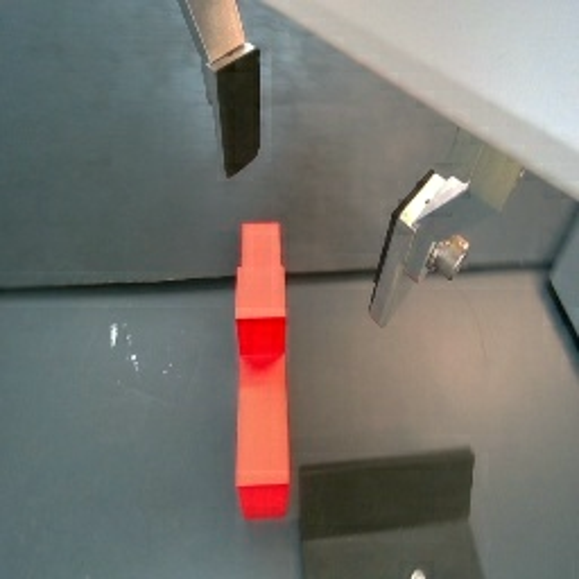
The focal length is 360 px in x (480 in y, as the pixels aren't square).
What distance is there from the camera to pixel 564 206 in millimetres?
356

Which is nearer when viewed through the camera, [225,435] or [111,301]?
[225,435]

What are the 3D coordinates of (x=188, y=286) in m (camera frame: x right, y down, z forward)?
(-0.092, -0.004, 0.346)

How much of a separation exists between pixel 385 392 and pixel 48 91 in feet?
1.155

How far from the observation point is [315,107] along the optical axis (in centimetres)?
32.8

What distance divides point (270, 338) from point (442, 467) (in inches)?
5.33

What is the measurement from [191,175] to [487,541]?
325 millimetres

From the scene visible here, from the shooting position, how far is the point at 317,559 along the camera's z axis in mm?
236

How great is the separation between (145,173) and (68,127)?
7.1 cm

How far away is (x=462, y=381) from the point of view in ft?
1.007

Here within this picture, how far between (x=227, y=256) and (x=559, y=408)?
308mm

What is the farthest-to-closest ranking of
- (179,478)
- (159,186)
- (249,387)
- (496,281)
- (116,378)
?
(496,281), (159,186), (116,378), (179,478), (249,387)

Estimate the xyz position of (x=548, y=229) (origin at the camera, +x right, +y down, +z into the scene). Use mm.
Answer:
(274, -48, 361)

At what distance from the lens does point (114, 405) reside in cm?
28.8

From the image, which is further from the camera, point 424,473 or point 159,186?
point 159,186

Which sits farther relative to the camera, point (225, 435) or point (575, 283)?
point (575, 283)

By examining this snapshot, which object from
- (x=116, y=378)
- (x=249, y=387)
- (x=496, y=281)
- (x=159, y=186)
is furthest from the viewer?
(x=496, y=281)

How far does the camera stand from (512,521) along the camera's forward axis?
0.841 ft

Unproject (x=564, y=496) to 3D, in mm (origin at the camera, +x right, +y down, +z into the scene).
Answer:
(212, 116, 265)

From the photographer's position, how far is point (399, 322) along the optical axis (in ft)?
1.094

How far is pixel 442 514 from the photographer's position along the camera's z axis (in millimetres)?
247

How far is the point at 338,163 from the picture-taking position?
33.6 centimetres

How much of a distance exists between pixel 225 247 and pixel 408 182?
18.3cm
